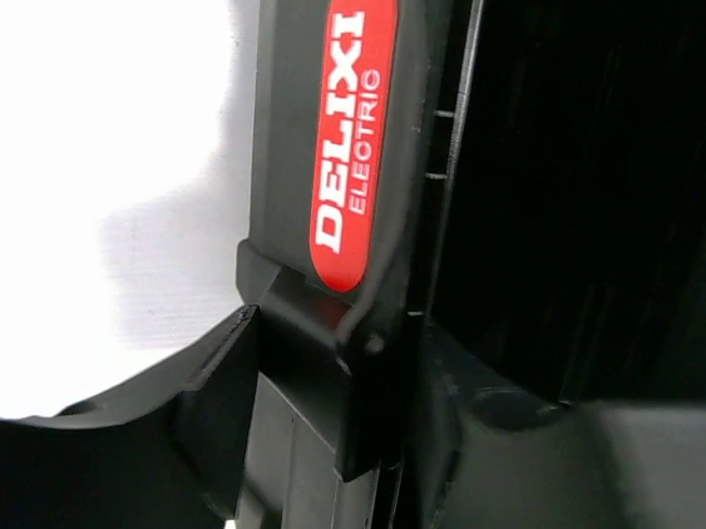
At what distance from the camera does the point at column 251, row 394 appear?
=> Around 13.1 centimeters.
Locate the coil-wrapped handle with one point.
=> I can't find the coil-wrapped handle in this picture.
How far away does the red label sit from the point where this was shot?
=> About 11.7 centimeters.
